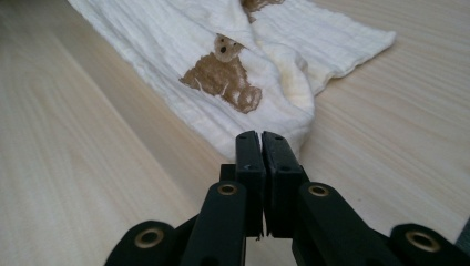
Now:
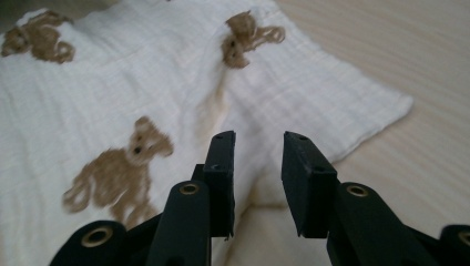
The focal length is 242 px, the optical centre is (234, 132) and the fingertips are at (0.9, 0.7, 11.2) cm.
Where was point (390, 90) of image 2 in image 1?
[377, 29]
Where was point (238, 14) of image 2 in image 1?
out of view
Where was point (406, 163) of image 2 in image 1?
[393, 79]
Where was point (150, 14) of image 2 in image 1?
out of view
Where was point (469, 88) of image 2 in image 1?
[443, 23]
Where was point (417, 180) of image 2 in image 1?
[403, 90]
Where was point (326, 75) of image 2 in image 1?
[322, 24]
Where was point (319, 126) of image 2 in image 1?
[320, 58]
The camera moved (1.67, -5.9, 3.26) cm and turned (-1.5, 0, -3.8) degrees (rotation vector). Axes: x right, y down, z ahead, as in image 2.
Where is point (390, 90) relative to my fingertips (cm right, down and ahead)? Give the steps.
In image 1: (377, 29)
Lens distortion: small
Corrected for the turn = (377, 29) rotated by (1.5, 0, 3.8) degrees = (385, 31)
Disparity in y = 31 - 90 = -59 px
Pixels from centre = 31 - 132 = -101 px
Depth = (focal length × move down - pixels from centre × move ahead) / disparity = (242 × (-5.9) - (-101) × 3.26) / (-59) = (-1427.8 - (-329.26)) / (-59) = -1098.54 / (-59) = 18.6 cm
Right of the camera = (x - centre x) × depth / focal length = (390 - 234) × 18.6 / 242 = 12.0 cm
Down from the camera = (y - centre y) × depth / focal length = (90 - 132) × 18.6 / 242 = -3.2 cm
Offset = (right, down, depth) - fingertips = (12.0, -3.2, 18.6) - (0.9, 0.7, 11.2) = (11.1, -3.9, 7.4) cm
Would the fingertips close on that exact spot? no
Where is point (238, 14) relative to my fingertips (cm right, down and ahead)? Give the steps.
In image 1: out of view, so can't triangulate
Depth ≈ 24.1 cm
Right of the camera = (x - centre x) × depth / focal length = (238 - 234) × 24.1 / 242 = 0.4 cm
Down from the camera = (y - centre y) × depth / focal length = (14 - 132) × 24.1 / 242 = -11.8 cm
Offset = (right, down, depth) - fingertips = (0.4, -11.8, 24.1) - (0.9, 0.7, 11.2) = (-0.5, -12.5, 12.9) cm
Would the fingertips close on that exact spot? no
